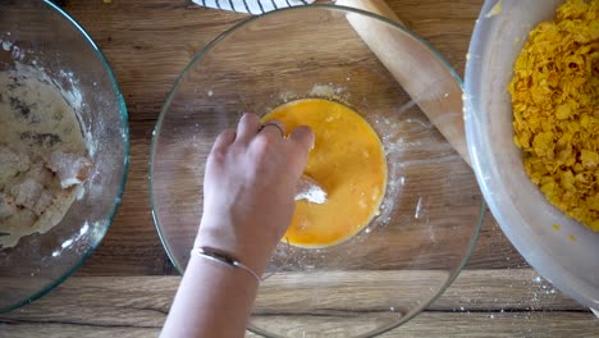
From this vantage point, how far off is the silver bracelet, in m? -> 0.736 m
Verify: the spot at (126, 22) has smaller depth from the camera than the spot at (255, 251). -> no
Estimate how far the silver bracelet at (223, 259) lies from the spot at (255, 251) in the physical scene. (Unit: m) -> 0.031 m
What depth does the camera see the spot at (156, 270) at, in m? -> 0.898 m
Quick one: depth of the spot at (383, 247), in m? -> 0.887 m
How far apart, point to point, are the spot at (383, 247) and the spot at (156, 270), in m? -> 0.223 m
